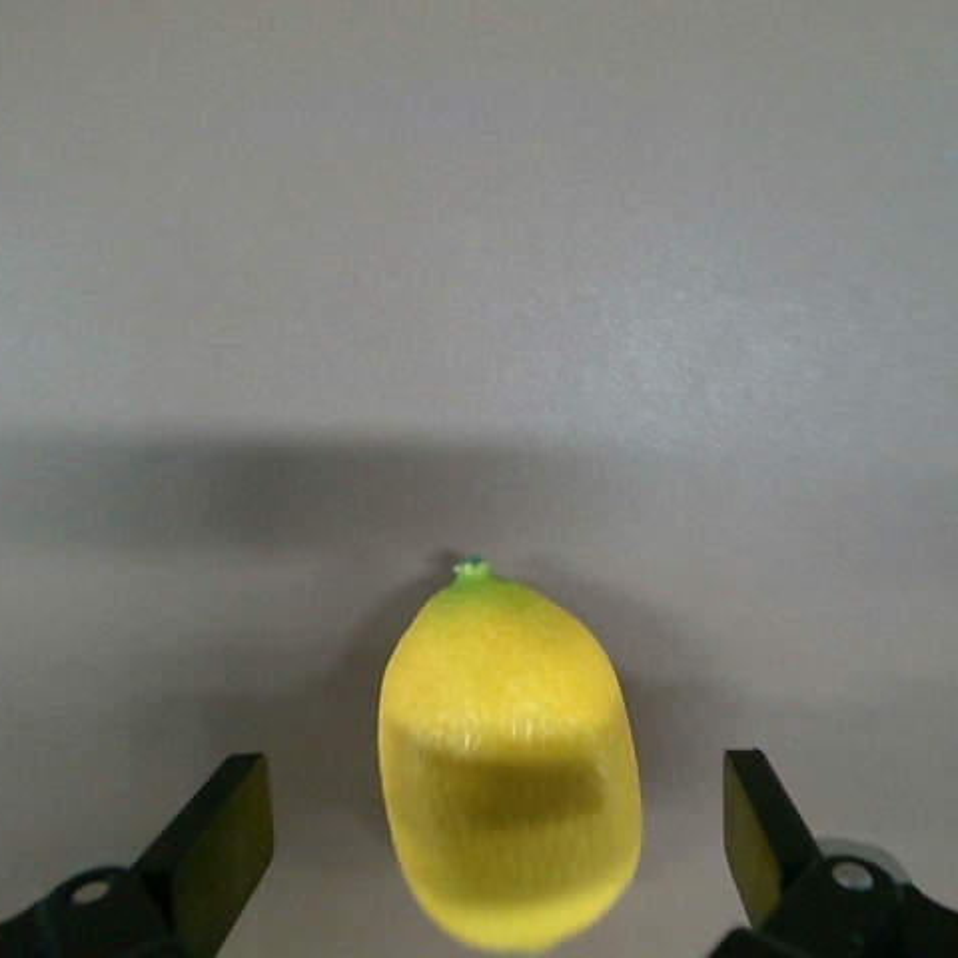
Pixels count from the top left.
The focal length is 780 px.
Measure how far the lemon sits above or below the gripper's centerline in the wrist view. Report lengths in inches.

Up: 0.3 inches.

